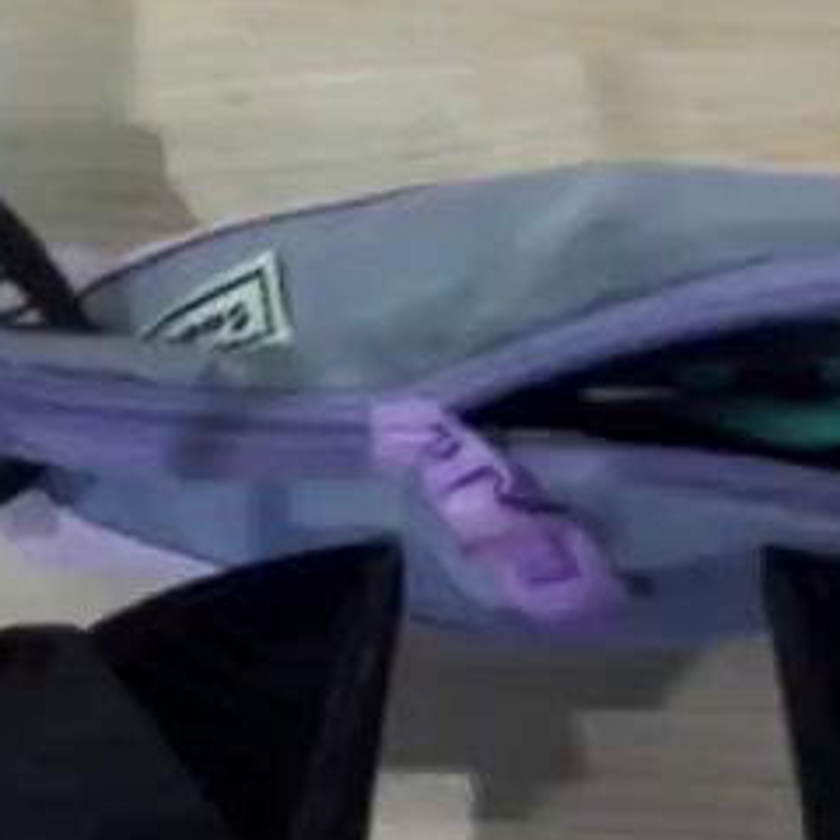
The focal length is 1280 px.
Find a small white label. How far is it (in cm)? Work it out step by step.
Position in the image: (236, 320)
Edges: (153, 323), (283, 297)
Apparent size = sqrt((283 - 153)^2 + (323 - 297)^2) = 133 px
True size: about 2.5 cm
Depth = focal length * true size / apparent size = 1280 * 2.5 / 133 = 24.1 cm
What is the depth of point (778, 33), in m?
0.280
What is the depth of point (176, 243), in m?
0.249
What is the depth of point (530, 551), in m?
0.205
